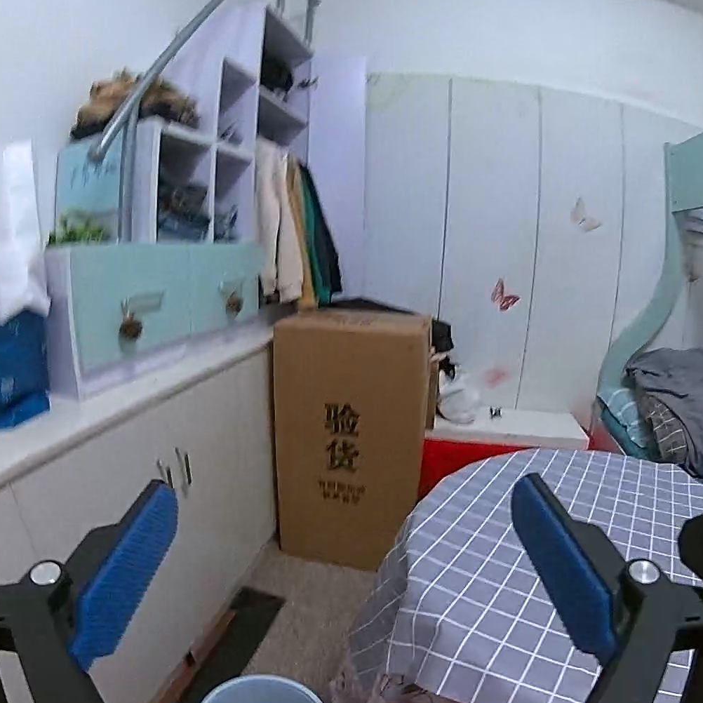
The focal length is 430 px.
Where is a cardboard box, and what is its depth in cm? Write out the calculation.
Position in the image: (348, 372)
Opposite edges: (276, 437), (421, 442)
Apparent span = √((421 − 276)² + (442 − 437)²) = 145 px
Real span ≈ 43.8 cm
Distance from the camera = focal length × real span ÷ apparent span = 430 × 43.8 ÷ 145 = 129.9 cm
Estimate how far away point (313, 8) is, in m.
1.547
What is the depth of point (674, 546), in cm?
38.9
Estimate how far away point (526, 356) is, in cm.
173.8
